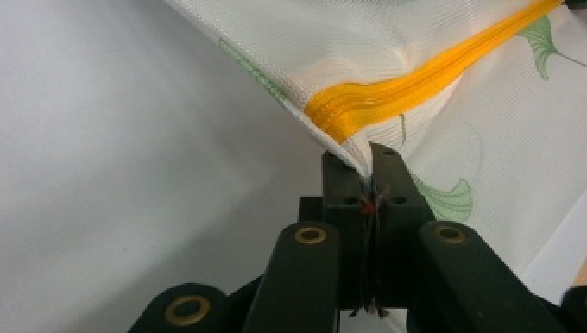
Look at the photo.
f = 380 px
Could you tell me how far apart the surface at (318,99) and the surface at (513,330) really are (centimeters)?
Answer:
7.8 centimeters
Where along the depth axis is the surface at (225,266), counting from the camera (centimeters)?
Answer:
12.4 centimeters
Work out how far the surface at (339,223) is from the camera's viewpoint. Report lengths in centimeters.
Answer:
8.0 centimeters
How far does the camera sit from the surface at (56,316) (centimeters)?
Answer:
10.5 centimeters
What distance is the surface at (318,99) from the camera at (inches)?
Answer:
4.3 inches
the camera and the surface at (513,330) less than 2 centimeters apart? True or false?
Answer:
False
